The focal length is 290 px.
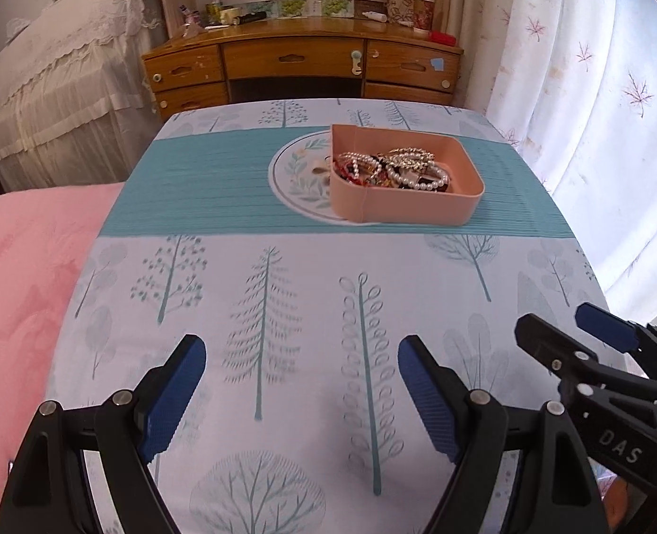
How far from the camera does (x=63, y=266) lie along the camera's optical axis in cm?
40.6

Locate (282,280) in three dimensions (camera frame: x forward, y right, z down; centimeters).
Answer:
(26.7, -4.2, 1.3)

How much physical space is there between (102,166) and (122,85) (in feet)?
1.432

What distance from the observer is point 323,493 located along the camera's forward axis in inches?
6.46

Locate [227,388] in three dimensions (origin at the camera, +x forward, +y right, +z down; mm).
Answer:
(208, -79, 98)

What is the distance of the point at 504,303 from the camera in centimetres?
25.6

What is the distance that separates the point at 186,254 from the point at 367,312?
0.193m

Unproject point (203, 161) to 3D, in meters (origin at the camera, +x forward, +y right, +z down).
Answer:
(0.376, -0.181, -0.153)

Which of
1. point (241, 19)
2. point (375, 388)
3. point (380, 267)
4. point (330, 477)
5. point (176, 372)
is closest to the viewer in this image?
point (176, 372)

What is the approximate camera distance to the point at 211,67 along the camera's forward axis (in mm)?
809

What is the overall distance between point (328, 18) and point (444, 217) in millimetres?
1273

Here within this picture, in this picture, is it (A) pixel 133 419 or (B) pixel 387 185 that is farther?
(B) pixel 387 185

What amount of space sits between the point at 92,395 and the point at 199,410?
0.384 ft

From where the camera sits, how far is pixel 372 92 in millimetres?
897

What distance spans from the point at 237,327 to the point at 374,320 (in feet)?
0.388

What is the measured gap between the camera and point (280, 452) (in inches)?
7.14

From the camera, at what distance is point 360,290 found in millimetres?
264

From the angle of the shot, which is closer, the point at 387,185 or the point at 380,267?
the point at 380,267

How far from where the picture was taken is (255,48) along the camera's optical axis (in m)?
0.768

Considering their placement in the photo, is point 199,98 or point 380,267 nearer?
point 380,267

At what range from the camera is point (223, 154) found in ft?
1.268

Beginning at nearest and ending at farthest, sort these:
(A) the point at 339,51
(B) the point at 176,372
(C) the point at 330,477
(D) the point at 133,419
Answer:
(D) the point at 133,419 < (B) the point at 176,372 < (C) the point at 330,477 < (A) the point at 339,51

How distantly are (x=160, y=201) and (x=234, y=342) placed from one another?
0.747ft
